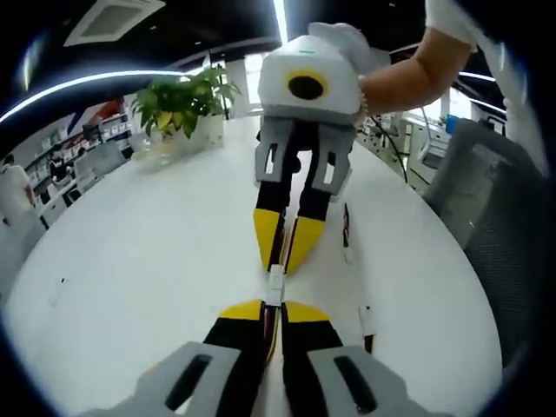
point x=153, y=281 to point x=169, y=308 straight line (cm) = 4.4
extra depth of point x=380, y=142 over point x=153, y=281 (cm) = 264.5
viewer distance to point x=274, y=157 (cm) = 14.8
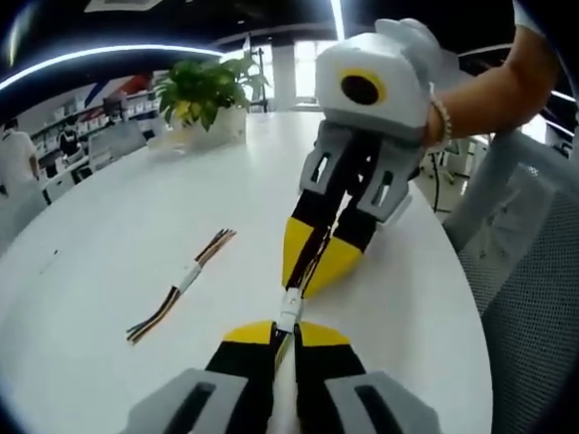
point x=260, y=354 to point x=419, y=230 straight line (cm) = 23.4
viewer distance to point x=419, y=230 (cm) = 22.4
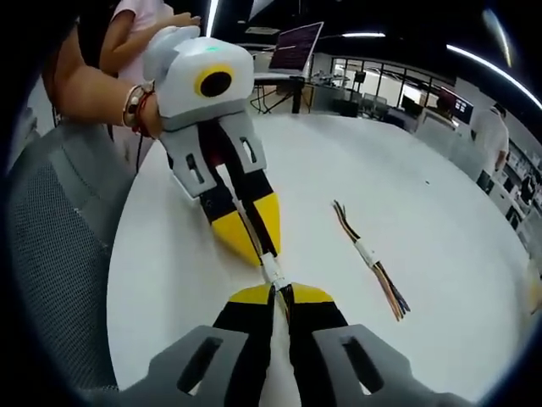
point x=297, y=135 to point x=226, y=207 straight line (cm) = 35.9
viewer distance to point x=362, y=163 (cm) = 34.0
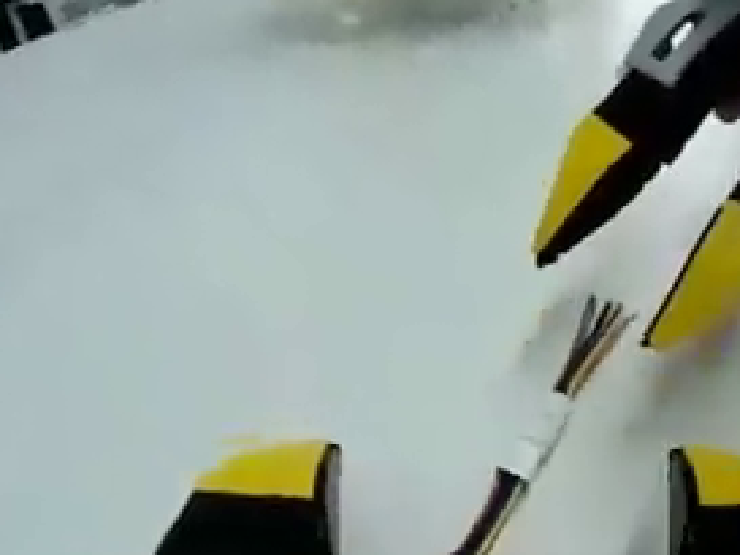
point x=418, y=320 to point x=527, y=144 straight line (cm) = 17.2
viewer distance to point x=562, y=356 (cm) = 20.2
